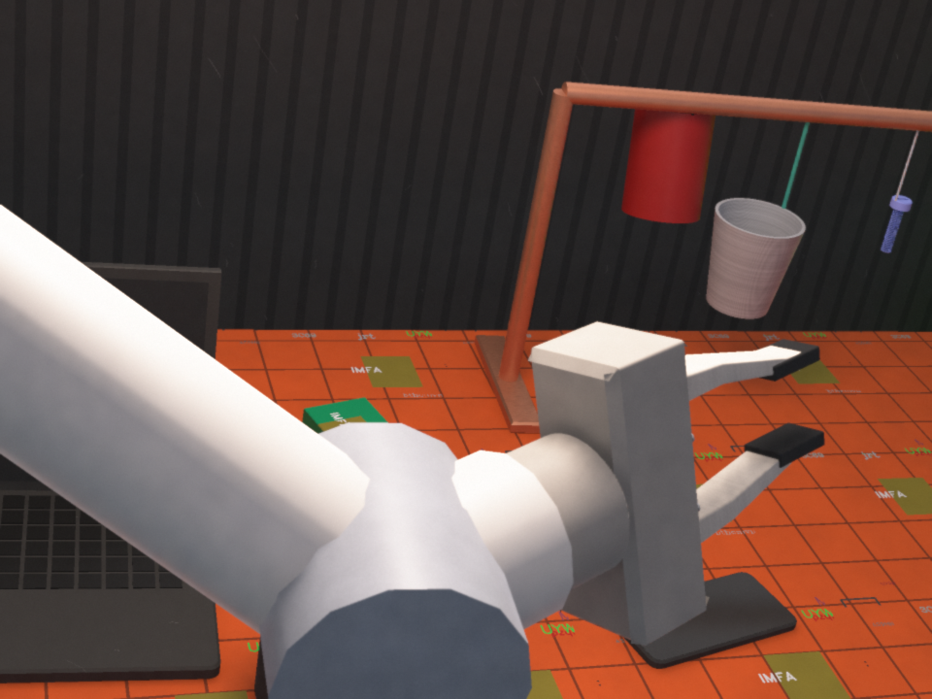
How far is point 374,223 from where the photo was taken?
5.931 ft

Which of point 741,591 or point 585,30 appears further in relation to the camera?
point 585,30

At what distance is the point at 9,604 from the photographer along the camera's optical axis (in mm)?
1067

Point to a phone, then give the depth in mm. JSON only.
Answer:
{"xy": [722, 622], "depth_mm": 1179}

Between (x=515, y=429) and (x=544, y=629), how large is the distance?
0.27 m

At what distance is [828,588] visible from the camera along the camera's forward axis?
1.25 meters

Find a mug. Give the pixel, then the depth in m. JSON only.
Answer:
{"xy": [667, 166], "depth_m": 1.356}

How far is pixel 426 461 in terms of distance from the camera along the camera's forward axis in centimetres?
61.9

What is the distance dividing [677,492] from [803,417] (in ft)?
2.79

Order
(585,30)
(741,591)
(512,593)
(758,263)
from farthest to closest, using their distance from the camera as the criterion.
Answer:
(585,30) > (758,263) > (741,591) > (512,593)

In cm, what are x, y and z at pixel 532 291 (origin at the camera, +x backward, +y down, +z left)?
(-139.5, -5.3, -6.0)

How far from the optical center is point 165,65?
5.389ft

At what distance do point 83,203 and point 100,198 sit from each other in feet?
0.07

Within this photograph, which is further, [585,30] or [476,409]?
[585,30]

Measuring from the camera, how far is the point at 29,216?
5.544 feet

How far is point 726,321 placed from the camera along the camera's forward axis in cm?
202.1

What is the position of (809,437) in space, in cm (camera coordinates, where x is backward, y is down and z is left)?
(-75.9, 4.3, -17.0)

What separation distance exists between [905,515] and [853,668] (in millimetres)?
241

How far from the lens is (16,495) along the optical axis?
1.17m
